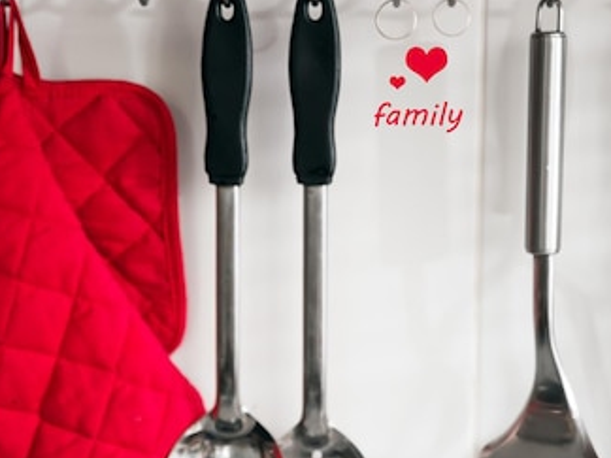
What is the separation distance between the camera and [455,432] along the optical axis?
80cm

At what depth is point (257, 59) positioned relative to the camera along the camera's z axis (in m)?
0.78

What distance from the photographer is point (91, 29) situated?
797 millimetres

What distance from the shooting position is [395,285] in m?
0.79

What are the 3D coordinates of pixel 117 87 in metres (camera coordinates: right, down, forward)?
(-0.12, -0.09, 0.78)

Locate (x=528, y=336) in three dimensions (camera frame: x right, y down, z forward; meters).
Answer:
(0.15, 0.07, 0.79)

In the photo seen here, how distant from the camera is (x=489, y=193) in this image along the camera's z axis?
78cm

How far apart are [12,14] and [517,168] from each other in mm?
345

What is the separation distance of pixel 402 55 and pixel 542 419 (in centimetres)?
26

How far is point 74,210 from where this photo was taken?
78 centimetres

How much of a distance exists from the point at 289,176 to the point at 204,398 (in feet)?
0.54

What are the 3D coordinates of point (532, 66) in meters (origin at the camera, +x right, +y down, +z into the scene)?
(0.14, -0.10, 0.71)

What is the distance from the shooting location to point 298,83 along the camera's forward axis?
722mm

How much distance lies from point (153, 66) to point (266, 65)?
0.08 m

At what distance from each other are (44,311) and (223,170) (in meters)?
0.14

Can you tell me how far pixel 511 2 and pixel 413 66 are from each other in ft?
0.25

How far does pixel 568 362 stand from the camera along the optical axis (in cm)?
79

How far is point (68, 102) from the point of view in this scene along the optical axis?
30.7 inches
